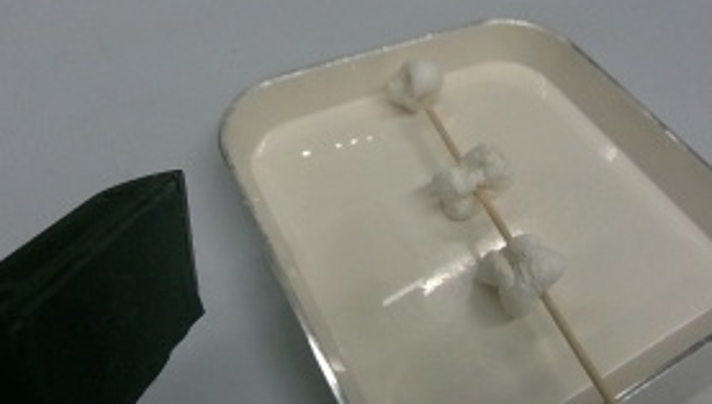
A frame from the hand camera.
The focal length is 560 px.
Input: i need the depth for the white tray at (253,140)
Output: Approximately 208 mm
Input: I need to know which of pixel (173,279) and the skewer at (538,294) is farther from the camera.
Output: The skewer at (538,294)
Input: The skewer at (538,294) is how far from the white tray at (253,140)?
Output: Approximately 114 mm
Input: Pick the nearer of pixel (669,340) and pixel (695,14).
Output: Pixel (669,340)
